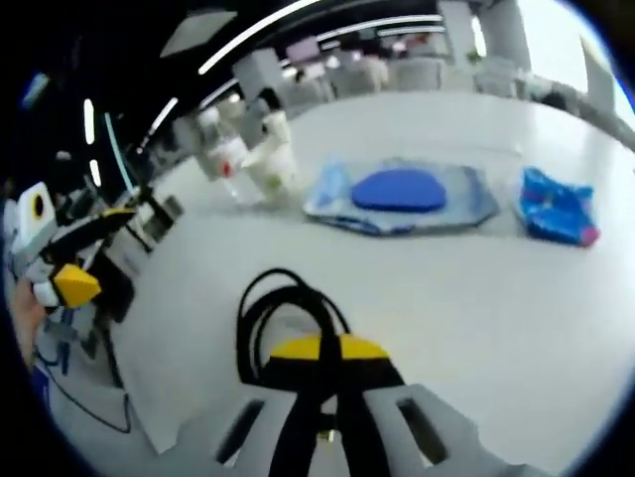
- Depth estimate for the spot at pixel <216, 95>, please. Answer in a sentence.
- It's 3970 millimeters away.
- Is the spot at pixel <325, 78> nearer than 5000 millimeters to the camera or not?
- yes
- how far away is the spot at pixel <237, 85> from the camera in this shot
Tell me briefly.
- Somewhere near 4067 millimeters.
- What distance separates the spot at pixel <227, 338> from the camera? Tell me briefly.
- 176 millimeters, roughly.
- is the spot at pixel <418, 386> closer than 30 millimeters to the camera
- no
